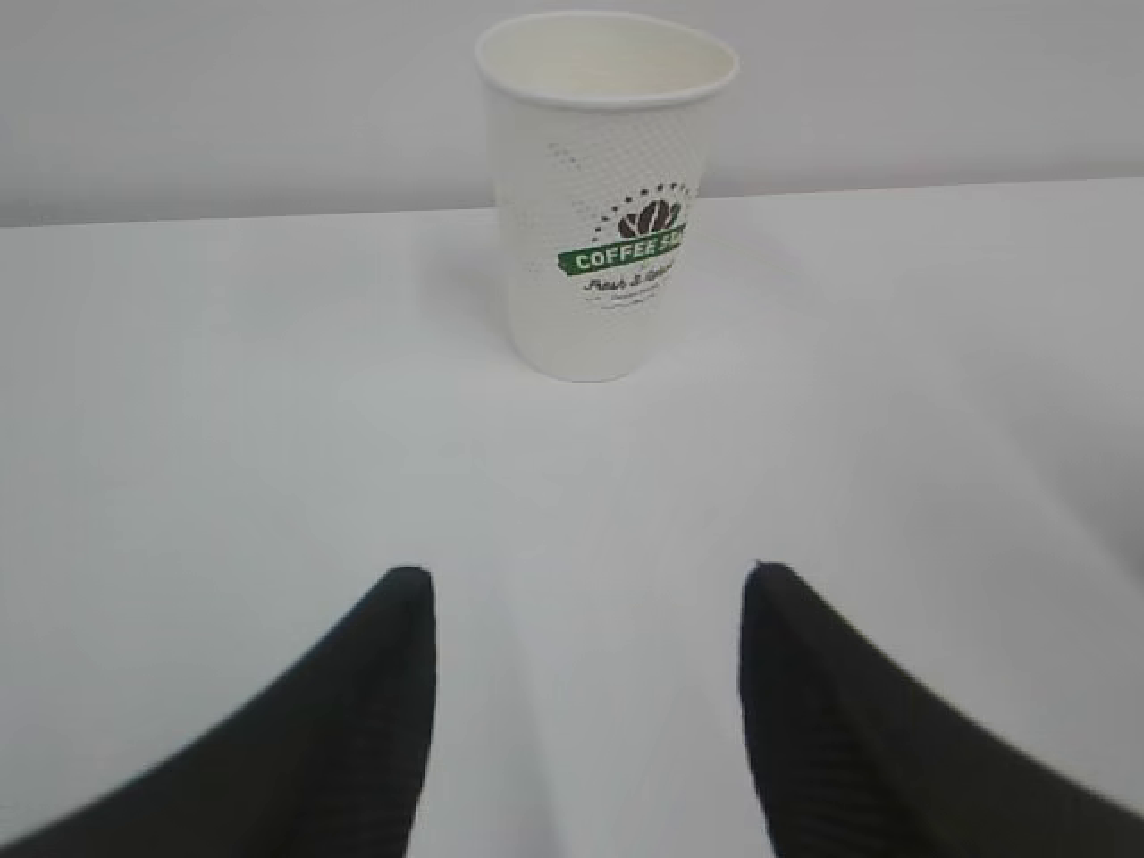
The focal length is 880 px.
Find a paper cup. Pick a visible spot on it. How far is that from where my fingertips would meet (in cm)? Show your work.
Where the fingertips would meet: pixel (588, 632), depth ≈ 12.0 cm
Paper cup: pixel (597, 99), depth ≈ 25.9 cm
Ahead = object depth - fingertip depth = 25.9 - 12.0 = 13.9 cm
Right of the fingertips ≈ 0.5 cm
Down from the fingertips ≈ -12.0 cm
Total distance = √(ahead² + right² + down²) = √(13.9² + 0.5² + (-12.0)²) = 18.4 cm
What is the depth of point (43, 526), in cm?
26.9
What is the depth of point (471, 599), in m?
0.259
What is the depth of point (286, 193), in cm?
44.4
